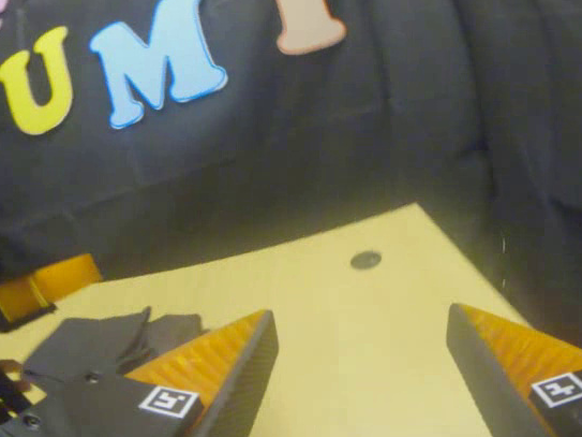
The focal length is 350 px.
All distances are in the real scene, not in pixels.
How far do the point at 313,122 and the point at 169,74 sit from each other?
40.5 cm

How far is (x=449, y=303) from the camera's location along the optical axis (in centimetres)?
39.0

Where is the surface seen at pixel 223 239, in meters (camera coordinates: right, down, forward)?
(-0.188, 0.070, 0.944)

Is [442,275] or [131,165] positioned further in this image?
[131,165]

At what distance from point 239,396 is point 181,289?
2.032 feet

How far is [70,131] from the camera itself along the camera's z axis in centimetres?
84.8

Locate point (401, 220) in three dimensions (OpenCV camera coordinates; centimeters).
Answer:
(21.3, 0.8, 64.5)

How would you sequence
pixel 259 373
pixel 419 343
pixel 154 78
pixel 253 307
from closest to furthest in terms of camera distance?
pixel 259 373
pixel 419 343
pixel 253 307
pixel 154 78

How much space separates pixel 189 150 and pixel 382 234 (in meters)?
0.54

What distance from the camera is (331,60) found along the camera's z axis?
73.7 cm

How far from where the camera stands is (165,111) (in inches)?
32.02

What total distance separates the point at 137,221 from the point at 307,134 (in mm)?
558

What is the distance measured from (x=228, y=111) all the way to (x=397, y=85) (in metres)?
0.42

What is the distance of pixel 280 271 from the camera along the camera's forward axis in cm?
62.8

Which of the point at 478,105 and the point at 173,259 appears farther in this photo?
the point at 173,259

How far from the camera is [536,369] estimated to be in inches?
3.16

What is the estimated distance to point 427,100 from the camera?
0.72 metres

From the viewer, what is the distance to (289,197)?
89.1 centimetres

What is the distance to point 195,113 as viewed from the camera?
2.659ft

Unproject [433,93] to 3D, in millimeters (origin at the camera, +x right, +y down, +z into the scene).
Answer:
(328, -326, 700)

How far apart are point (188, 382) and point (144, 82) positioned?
897 mm

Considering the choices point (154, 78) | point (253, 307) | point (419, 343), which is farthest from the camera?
point (154, 78)

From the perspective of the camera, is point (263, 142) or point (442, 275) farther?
point (263, 142)
